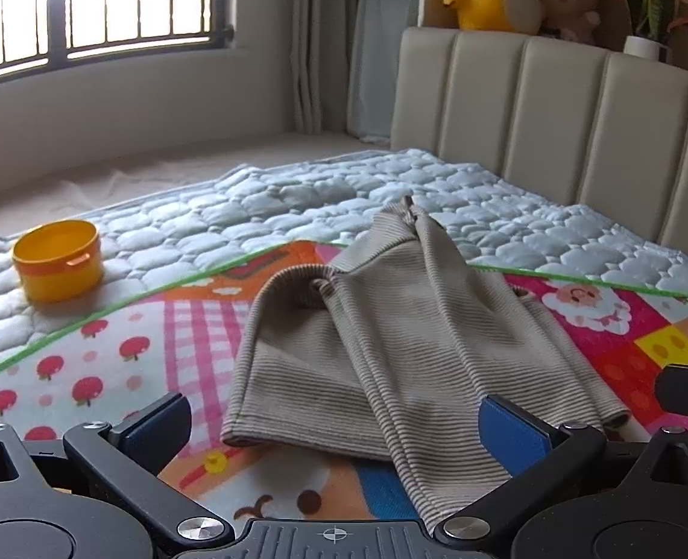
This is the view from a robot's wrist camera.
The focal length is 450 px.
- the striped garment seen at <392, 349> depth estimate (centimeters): 38.4
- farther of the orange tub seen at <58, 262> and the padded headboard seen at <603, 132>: padded headboard
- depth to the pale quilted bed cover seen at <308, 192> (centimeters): 77.1
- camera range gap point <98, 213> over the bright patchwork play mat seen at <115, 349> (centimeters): 33.0
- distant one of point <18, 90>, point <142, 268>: point <18, 90>
